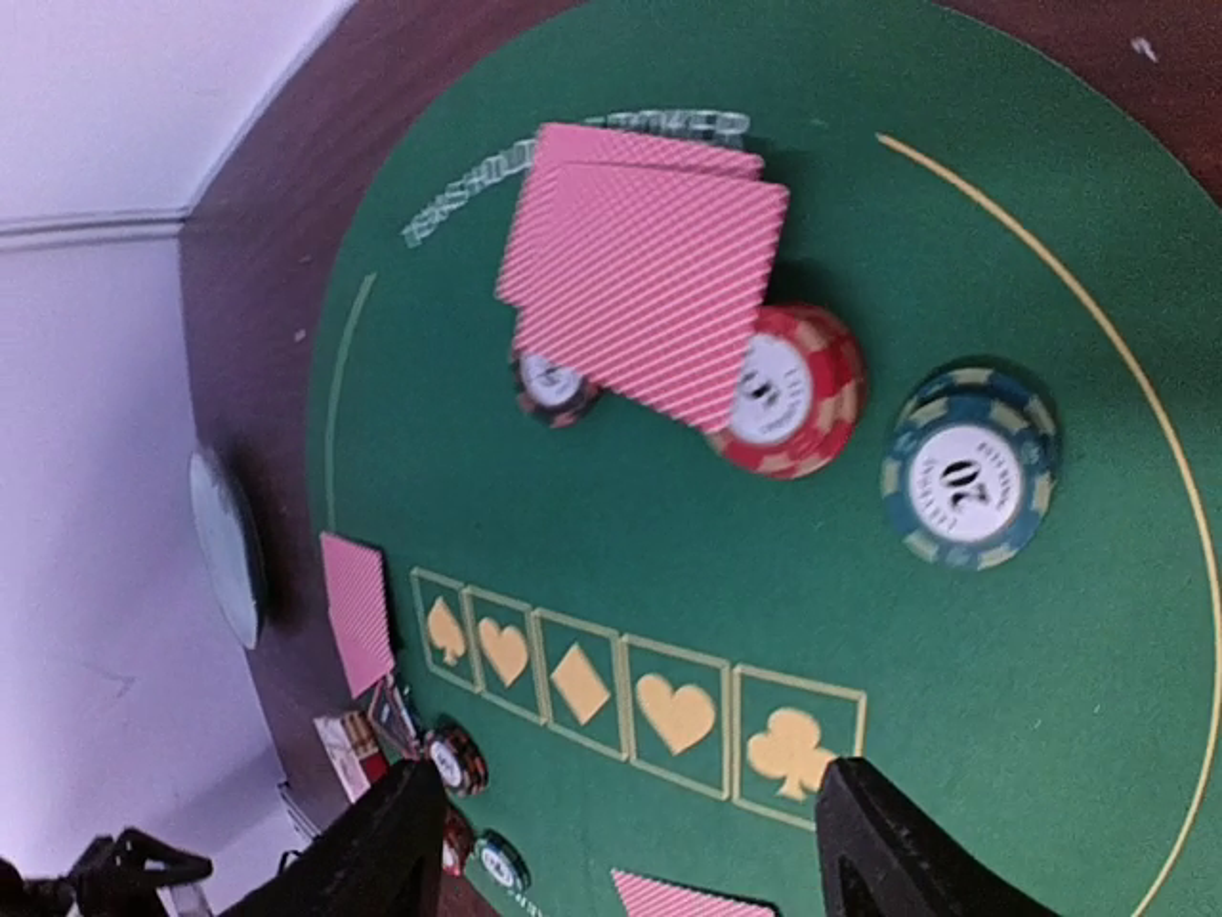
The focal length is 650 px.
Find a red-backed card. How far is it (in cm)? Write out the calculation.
Pixel: (652, 281)
Edge pixels: (618, 393), (676, 173)
Size in pixels = √((676 - 618)² + (393 - 173)²) = 228 px
Real size ≈ 6.5 cm
Distance from the camera = focal length × real size / size in pixels = 650 × 6.5 / 228 = 18.5 cm
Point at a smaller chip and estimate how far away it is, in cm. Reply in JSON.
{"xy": [503, 860], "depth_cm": 30.3}
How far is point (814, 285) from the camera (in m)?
0.15
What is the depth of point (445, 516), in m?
0.28
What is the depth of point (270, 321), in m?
0.40
